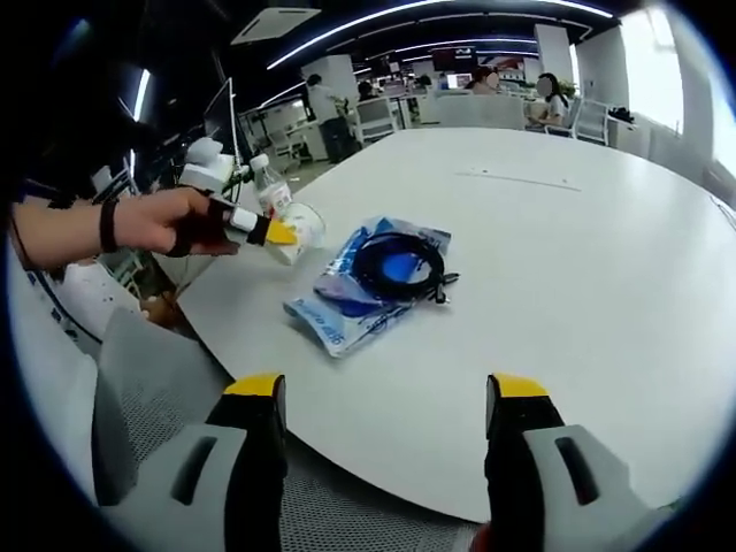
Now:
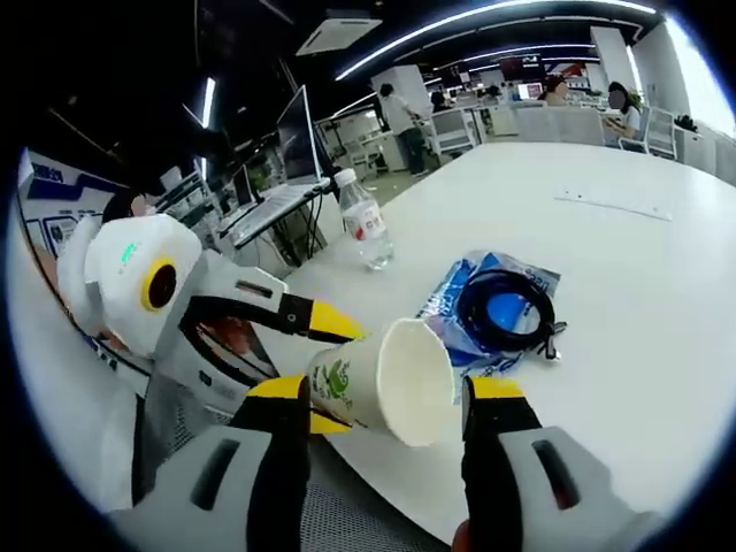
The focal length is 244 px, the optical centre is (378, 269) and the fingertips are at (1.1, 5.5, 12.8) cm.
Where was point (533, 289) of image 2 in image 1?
[424, 247]
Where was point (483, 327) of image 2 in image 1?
[376, 280]
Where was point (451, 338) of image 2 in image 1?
[348, 292]
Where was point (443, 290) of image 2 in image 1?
[343, 255]
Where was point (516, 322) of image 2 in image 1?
[410, 276]
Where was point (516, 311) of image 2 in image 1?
[410, 266]
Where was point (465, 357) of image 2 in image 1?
[359, 306]
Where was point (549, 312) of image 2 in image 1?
[439, 265]
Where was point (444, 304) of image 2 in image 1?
[343, 266]
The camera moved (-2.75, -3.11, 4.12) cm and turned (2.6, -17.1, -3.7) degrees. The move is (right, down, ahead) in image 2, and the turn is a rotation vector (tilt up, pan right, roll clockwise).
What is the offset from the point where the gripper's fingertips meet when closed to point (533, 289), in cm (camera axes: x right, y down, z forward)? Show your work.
Same point in image 1: (424, 247)
Lens distortion: too large to triangulate
Depth ~ 23.7 cm
Right of the camera ~ 17.6 cm
Down from the camera ~ 2.3 cm
From the fingertips = (right, down, depth) - fingertips = (17.6, 2.3, 23.7) - (1.1, 5.5, 12.8) = (16.5, -3.2, 10.9) cm
If I closed now, would that point be between the fingertips? no
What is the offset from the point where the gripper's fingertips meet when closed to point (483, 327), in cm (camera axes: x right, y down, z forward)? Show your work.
Same point in image 1: (376, 280)
Lens distortion: too large to triangulate
Depth ~ 22.0 cm
Right of the camera ~ 10.4 cm
Down from the camera ~ 5.7 cm
From the fingertips = (right, down, depth) - fingertips = (10.4, 5.7, 22.0) - (1.1, 5.5, 12.8) = (9.3, 0.2, 9.2) cm
If I closed now, would that point be between the fingertips? no
